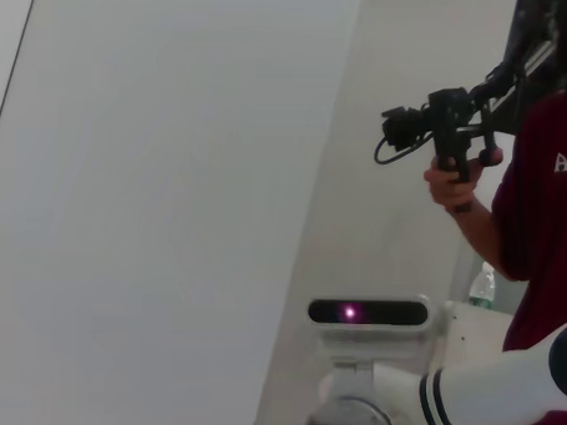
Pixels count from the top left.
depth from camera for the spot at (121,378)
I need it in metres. 0.864 metres
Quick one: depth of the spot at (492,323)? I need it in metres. 1.639 metres
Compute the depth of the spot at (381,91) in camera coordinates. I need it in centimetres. 196.8 centimetres
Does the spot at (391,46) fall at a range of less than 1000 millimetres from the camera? no
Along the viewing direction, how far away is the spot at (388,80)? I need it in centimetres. 197.4 centimetres
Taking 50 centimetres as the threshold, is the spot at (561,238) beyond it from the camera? yes
